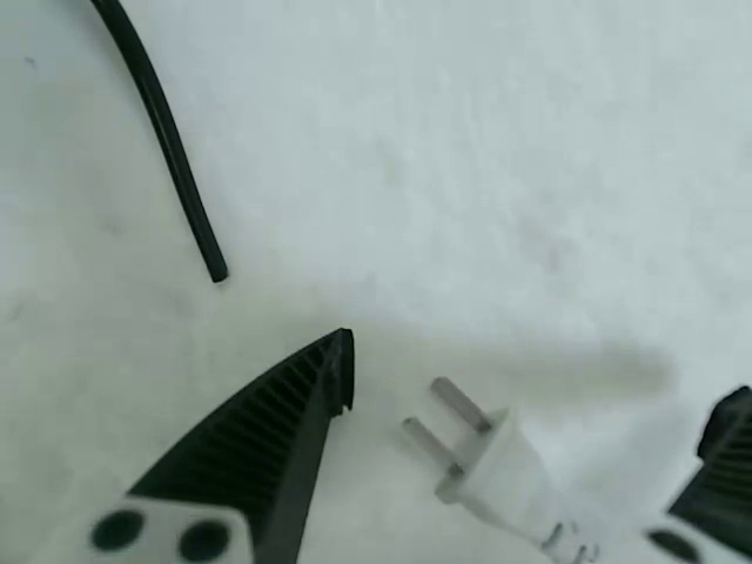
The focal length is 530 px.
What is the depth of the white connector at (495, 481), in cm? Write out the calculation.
Actual size ≈ 2.0 cm
Edge pixels: (462, 503), (538, 455)
Size in the image = √((538 - 462)² + (503 - 455)²) = 90 px
Depth = focal length × actual size / size in the image = 530 × 2.0 / 90 = 11.8 cm
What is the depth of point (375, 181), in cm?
12.1
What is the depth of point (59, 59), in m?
0.124
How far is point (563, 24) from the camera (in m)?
0.110
